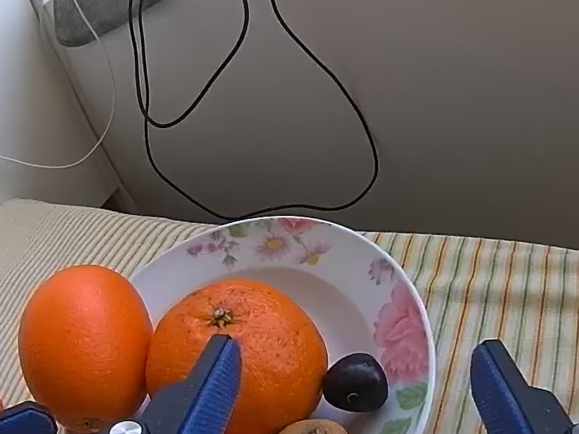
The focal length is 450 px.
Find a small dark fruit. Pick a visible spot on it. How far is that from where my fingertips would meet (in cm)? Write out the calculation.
Where the fingertips would meet: at (355, 355), depth ≈ 12.9 cm
Small dark fruit: at (355, 383), depth ≈ 15.4 cm
Ahead = object depth − fingertip depth = 15.4 − 12.9 = 2.5 cm
Right of the fingertips ≈ 0.0 cm
Down from the fingertips ≈ 1.8 cm
Straight-line distance = √(ahead² + right² + down²) = √(2.5² + 0.0² + 1.8²) = 3.1 cm
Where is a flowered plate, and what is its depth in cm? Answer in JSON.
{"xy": [355, 292], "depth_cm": 20.4}
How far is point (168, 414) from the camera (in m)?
0.078
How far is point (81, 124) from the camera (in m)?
0.549
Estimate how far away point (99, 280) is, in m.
0.165
